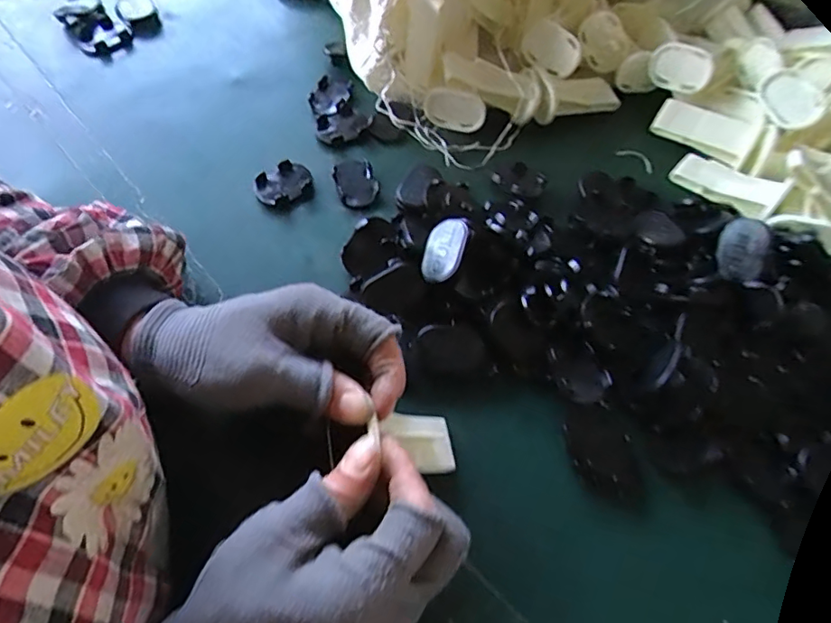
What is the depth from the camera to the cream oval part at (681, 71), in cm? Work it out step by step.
Edge pixels: (647, 67), (714, 67)
Real span across the view ≈ 5.7 cm
Span in pixels = 714 − 647 = 67 px
Focal length ≈ 540 px
Distance = focal length × real span ÷ span in pixels = 540 × 5.7 ÷ 67 = 45.9 cm
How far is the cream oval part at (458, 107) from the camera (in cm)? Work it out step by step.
Edge pixels: (422, 103), (486, 116)
Real span across the view ≈ 5.1 cm
Span in pixels = √((486 − 422)² + (116 − 103)²) = 65 px
Distance = focal length × real span ÷ span in pixels = 540 × 5.1 ÷ 65 = 42.4 cm
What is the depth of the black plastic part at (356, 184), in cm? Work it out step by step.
Edge pixels: (355, 159), (355, 210)
Real span across the view ≈ 3.8 cm
Span in pixels = 210 − 159 = 51 px
Distance = focal length × real span ÷ span in pixels = 540 × 3.8 ÷ 51 = 40.2 cm
